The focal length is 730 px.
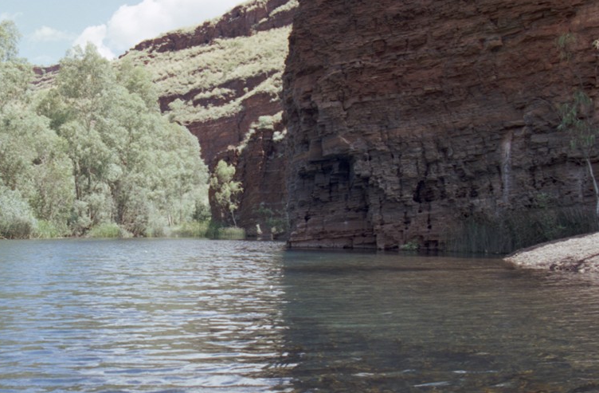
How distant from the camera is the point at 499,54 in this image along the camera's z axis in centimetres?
2627

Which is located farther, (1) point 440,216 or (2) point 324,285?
(1) point 440,216

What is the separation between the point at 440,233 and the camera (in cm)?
2743

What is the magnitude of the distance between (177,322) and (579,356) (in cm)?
416

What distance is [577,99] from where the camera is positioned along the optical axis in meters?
21.7

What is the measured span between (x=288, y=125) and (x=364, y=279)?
75.4 feet

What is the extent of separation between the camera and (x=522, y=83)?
25634mm

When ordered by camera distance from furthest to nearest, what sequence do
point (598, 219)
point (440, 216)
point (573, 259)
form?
point (440, 216)
point (598, 219)
point (573, 259)

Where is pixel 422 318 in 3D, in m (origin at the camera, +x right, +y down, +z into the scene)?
(1.37, 1.37, 8.29)

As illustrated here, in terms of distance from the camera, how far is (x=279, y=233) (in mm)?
50182

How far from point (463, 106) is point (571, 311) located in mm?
19153

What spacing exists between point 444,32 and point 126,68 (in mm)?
49149

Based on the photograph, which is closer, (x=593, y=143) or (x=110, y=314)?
(x=110, y=314)

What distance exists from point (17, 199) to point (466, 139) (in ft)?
91.1

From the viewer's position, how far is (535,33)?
25.4 metres

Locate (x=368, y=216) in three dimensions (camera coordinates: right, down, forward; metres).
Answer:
(2.86, 0.85, 31.12)

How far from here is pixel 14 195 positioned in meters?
43.4

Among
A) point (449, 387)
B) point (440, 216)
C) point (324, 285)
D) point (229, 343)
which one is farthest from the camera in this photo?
point (440, 216)

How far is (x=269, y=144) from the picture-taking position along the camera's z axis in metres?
54.8

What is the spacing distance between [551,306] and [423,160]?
62.8 ft

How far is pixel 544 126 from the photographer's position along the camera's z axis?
24950mm

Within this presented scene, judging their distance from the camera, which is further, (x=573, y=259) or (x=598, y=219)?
(x=598, y=219)

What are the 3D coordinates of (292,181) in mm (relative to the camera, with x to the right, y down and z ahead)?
(-348, -705, 34757)
